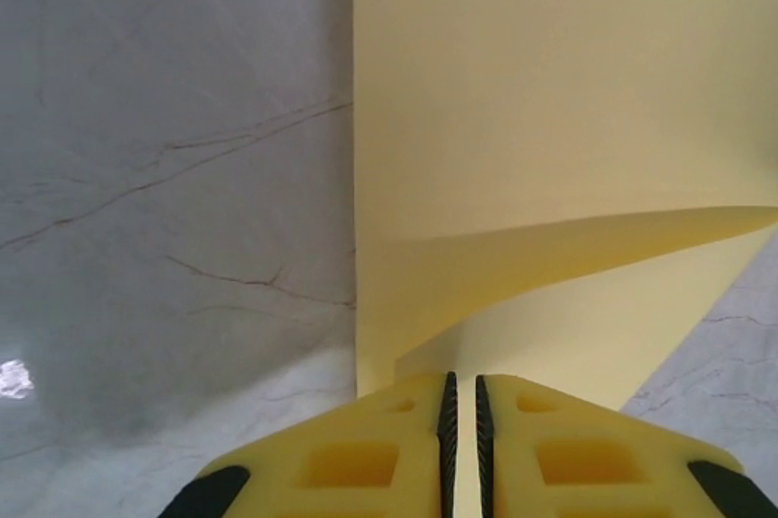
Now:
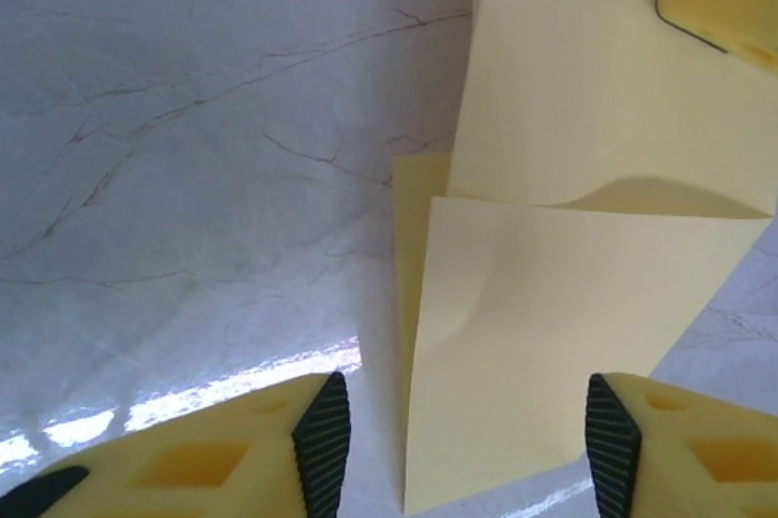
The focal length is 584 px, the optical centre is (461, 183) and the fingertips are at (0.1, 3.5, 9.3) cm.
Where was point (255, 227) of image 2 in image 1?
[158, 376]
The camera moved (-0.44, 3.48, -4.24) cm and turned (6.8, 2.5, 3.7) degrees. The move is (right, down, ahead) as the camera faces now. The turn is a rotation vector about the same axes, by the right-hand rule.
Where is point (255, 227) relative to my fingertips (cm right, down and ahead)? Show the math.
In image 1: (158, 376)
Lens distortion: small
Without the rotation = (158, 376) rotated by (-6.8, -2.5, -3.7) degrees = (125, 484)
Disparity in y = 484 - 227 = 257 px
Pixels from centre = 484 - 183 = 301 px
Depth = (focal length · move down - pixels from centre · move ahead) / disparity = (584 · 3.48 - 301 · (-4.24)) / 257 = (2032.32 - (-1276.24)) / 257 = 3308.56 / 257 = 12.9 cm
Right of the camera = (x - centre x) · depth / focal length = (255 - 461) · 12.9 / 584 = -4.6 cm
Down from the camera = (y - centre y) · depth / focal length = (227 - 183) · 12.9 / 584 = 1.0 cm
Offset = (right, down, depth) - fingertips = (-4.6, 1.0, 12.9) - (0.1, 3.5, 9.3) = (-4.7, -2.5, 3.6) cm
Would the fingertips close on that exact spot? no
